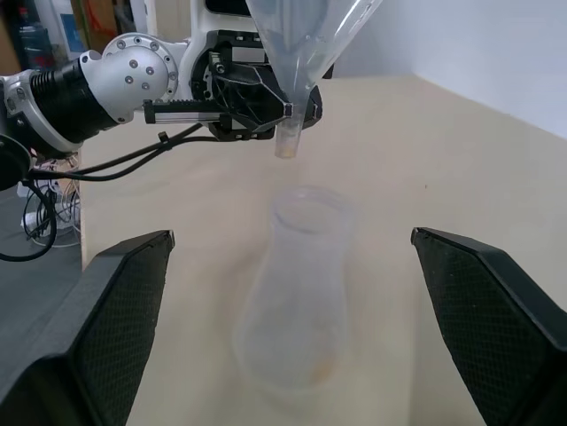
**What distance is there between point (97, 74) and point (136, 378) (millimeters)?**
The distance is about 240 mm.

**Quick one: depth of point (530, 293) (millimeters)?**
Its depth is about 64 mm.

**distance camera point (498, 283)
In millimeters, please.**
The depth is 66 mm.

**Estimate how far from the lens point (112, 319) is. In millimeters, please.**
The depth is 63 mm.

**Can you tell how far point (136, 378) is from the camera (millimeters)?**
It's 74 mm away.

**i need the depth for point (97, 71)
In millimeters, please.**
It's about 247 mm away.

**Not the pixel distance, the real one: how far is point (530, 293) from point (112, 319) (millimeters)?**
Estimated: 77 mm.

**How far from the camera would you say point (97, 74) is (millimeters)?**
Looks like 247 mm.

